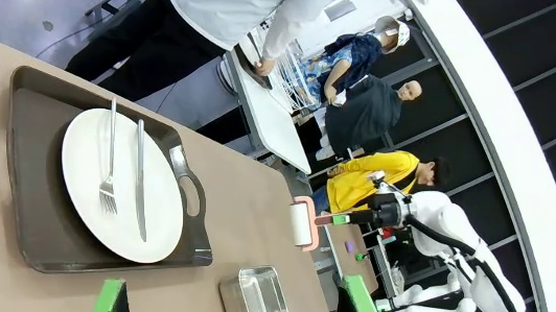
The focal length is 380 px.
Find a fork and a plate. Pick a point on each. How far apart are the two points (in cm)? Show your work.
Fork: at (108, 201), depth ≈ 52.5 cm
Plate: at (87, 135), depth ≈ 52.9 cm
Offset in the image plane ≈ 10.3 cm
Depth offset = 52.9 - 52.5 = 0.4 cm
Straight-line distance = √(offset in the image plane² + depth offset²) = √(10.3² + 0.4²) = 10.3 cm
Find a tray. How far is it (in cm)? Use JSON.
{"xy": [56, 244], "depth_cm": 43.3}
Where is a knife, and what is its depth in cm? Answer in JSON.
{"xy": [140, 124], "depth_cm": 64.1}
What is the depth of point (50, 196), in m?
0.454
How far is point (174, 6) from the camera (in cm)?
108.9
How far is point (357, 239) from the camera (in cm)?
262.7
